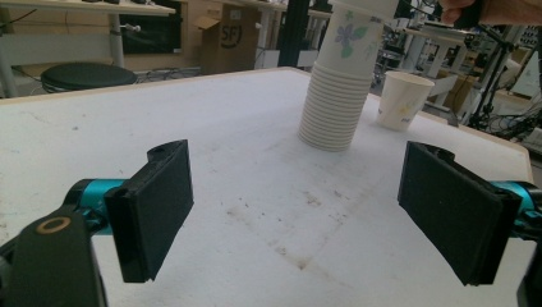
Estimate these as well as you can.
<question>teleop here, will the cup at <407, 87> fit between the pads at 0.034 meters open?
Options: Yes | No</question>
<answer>No</answer>
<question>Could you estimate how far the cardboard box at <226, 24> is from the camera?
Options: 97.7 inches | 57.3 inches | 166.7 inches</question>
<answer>97.7 inches</answer>
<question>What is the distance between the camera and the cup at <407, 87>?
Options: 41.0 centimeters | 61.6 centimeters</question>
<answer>41.0 centimeters</answer>
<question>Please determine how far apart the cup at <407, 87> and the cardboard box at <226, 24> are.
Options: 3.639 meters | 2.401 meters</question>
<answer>2.401 meters</answer>
